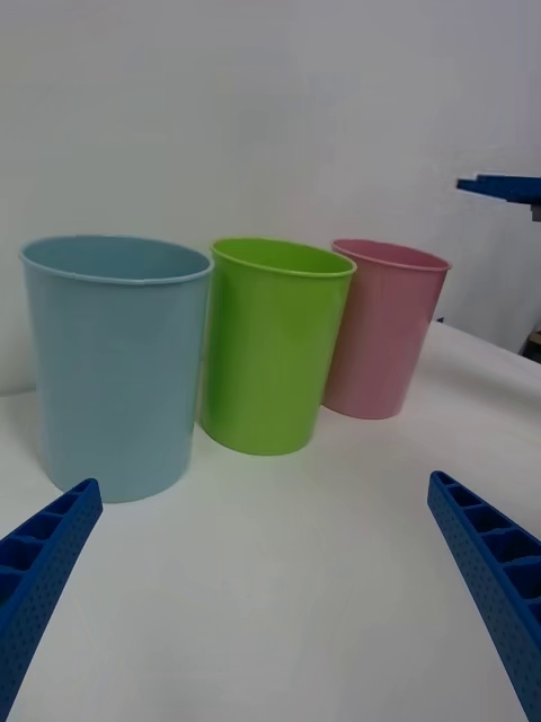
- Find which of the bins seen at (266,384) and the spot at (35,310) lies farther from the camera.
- The bins seen at (266,384).
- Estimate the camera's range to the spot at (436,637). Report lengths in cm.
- 32.3cm.
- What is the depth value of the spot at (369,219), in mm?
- 760mm.
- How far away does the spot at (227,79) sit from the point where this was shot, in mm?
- 519mm.
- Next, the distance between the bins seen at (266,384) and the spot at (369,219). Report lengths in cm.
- 43.8cm.
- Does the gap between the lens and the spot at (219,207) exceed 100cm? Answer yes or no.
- No.
